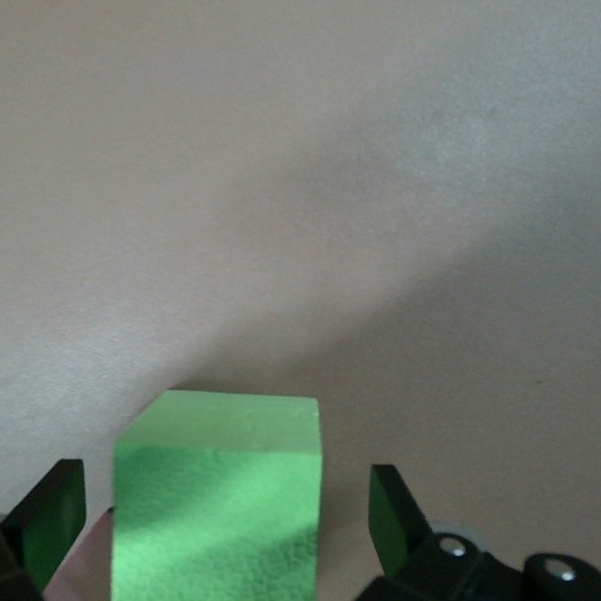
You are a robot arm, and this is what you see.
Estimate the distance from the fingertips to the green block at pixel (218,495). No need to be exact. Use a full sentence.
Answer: The separation between the fingertips and the green block at pixel (218,495) measures 3 cm.
